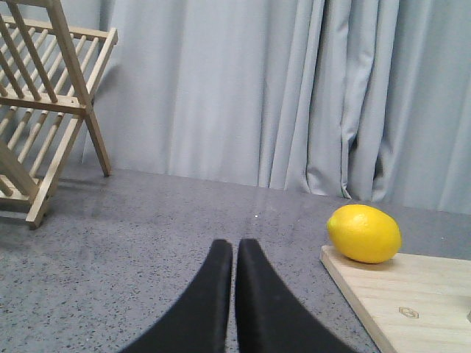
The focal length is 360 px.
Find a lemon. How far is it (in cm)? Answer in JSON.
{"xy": [363, 232], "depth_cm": 39.1}
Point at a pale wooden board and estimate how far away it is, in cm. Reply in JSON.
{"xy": [430, 286], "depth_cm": 38.8}
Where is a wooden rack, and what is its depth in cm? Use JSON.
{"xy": [53, 62], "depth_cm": 68.7}
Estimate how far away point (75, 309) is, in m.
0.298
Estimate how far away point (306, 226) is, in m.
0.577
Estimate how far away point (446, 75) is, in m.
0.769
